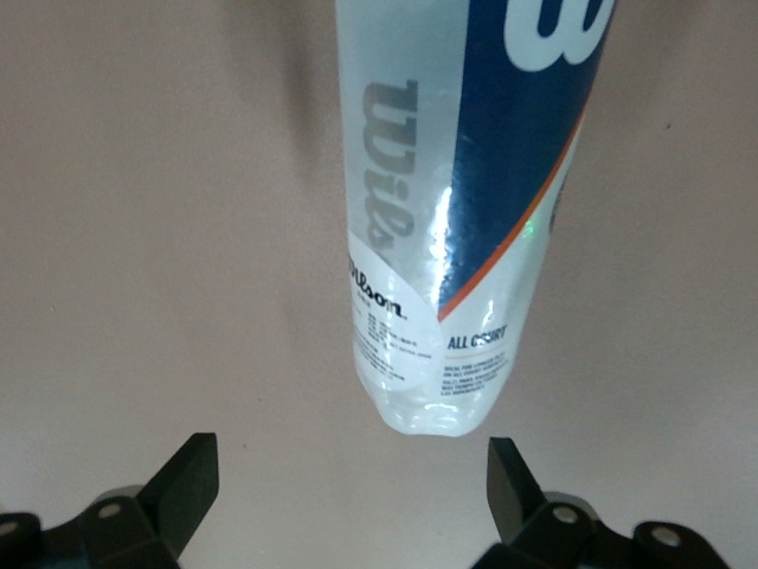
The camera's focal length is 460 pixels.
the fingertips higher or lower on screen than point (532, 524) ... higher
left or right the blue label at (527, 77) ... right
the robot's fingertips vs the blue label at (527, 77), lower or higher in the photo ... lower
